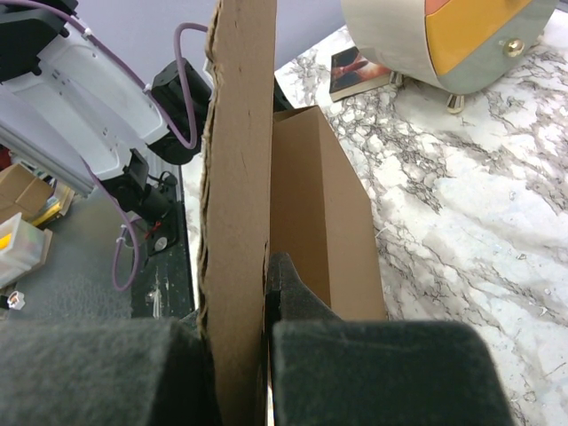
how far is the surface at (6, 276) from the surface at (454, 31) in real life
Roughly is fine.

The distance is about 101 centimetres.

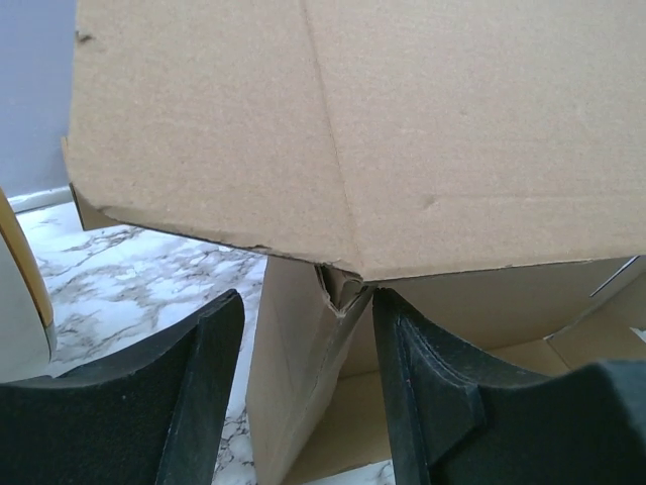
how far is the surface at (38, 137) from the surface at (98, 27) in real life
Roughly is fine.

The distance is about 37 centimetres.

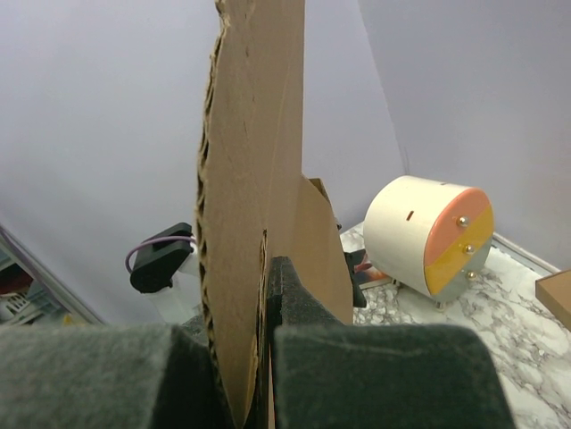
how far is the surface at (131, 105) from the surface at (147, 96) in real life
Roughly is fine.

The distance is about 4 centimetres.

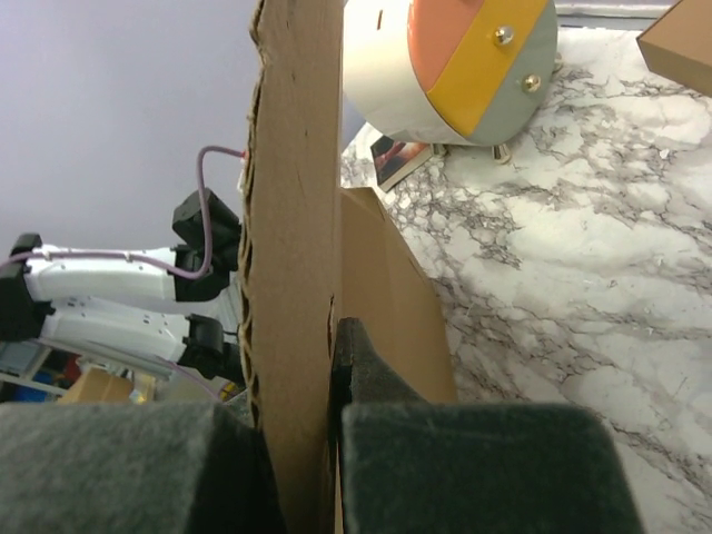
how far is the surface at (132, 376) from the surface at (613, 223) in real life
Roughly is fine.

The distance is about 106 centimetres.

